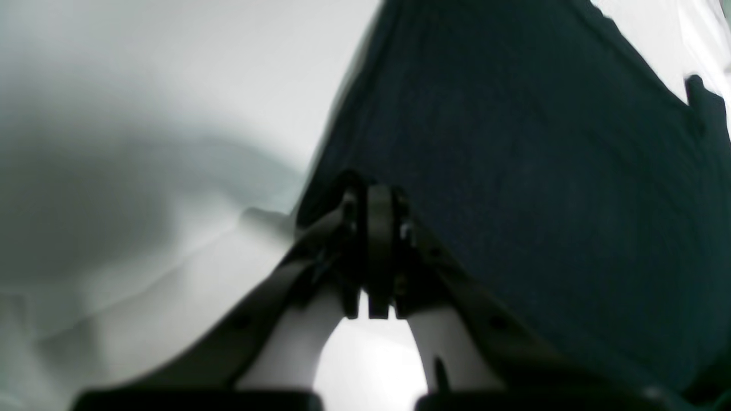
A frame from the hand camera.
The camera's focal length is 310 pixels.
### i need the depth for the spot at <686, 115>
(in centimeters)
The depth is 37.8 cm.

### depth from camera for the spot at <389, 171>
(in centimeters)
Approximately 20.3 cm.

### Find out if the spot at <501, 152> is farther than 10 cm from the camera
Yes.

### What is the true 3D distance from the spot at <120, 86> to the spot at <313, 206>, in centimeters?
It comes to 11.2 cm.

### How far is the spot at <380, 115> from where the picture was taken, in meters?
0.208 m from the camera.

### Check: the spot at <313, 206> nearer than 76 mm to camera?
No.

